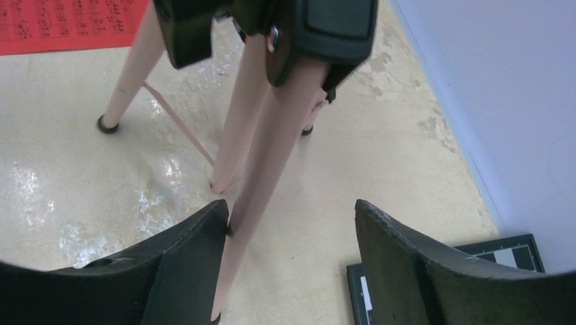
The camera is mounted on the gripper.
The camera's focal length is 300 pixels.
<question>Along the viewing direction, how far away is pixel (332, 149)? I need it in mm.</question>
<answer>~403 mm</answer>
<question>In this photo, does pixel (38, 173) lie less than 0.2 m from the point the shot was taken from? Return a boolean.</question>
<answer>false</answer>
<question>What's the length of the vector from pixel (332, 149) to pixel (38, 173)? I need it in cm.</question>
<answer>~32.3 cm</answer>
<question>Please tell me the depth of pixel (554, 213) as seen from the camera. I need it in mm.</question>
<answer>~410 mm</answer>
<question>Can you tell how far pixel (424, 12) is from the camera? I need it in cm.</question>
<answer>~50.5 cm</answer>
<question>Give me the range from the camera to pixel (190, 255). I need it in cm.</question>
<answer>~9.3 cm</answer>
